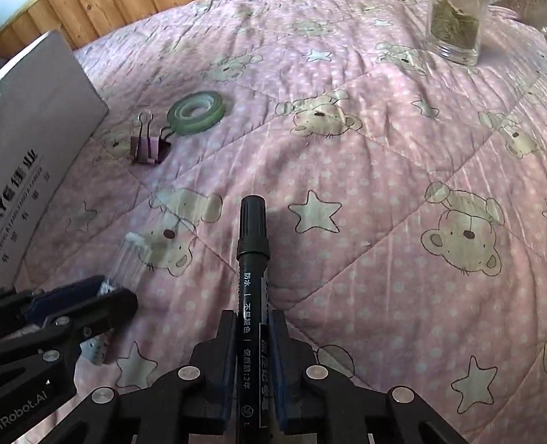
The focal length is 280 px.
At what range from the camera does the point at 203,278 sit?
142 mm

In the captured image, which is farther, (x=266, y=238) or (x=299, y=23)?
(x=299, y=23)

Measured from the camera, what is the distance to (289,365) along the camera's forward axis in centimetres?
8.1

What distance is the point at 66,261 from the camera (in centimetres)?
16.3

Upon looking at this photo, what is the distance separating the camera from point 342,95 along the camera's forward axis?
0.203m

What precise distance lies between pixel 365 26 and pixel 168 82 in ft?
0.804

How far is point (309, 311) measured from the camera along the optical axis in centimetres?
12.7

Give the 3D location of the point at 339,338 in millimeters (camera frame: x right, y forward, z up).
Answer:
(31, 118, -52)

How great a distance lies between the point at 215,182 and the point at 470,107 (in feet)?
0.723

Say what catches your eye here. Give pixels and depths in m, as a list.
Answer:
- black marker pen [251, 301]: 0.118 m

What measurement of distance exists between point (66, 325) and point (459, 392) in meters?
0.180

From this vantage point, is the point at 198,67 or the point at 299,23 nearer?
the point at 198,67

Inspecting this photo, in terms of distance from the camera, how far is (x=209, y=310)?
0.133 meters

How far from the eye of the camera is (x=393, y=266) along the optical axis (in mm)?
131

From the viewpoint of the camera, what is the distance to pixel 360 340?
11.6 centimetres

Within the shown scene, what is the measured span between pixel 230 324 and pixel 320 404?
0.161 ft

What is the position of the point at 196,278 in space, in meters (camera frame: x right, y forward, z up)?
(-0.040, 0.143, -0.029)

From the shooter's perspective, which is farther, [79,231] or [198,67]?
[198,67]
